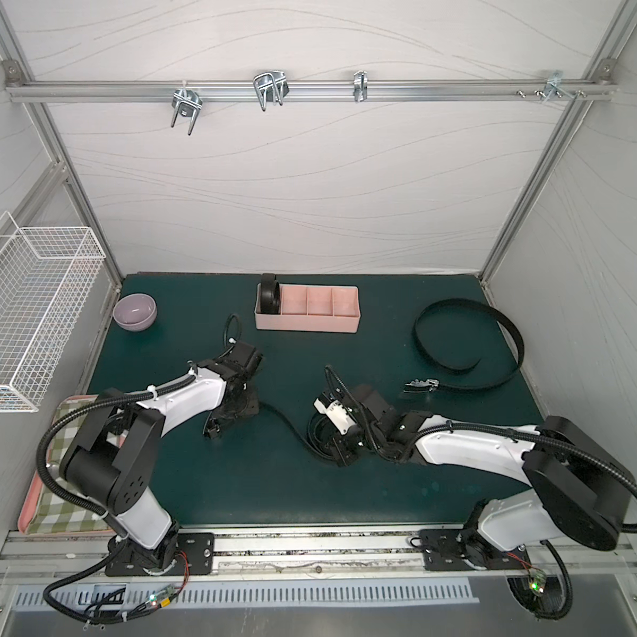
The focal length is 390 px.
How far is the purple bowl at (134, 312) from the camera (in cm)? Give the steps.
True size: about 12.3 cm
Opposite edges: (113, 312), (156, 312)
Size in the image = 156 - 113 = 43 px
Distance from the camera = focal length * true size / size in the image = 390 * 12.3 / 43 = 111.6 cm
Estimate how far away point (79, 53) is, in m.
0.789
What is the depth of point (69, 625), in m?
0.676
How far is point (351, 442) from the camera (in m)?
0.757
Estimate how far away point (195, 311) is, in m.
1.090
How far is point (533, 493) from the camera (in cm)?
46.5
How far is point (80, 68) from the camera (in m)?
0.809
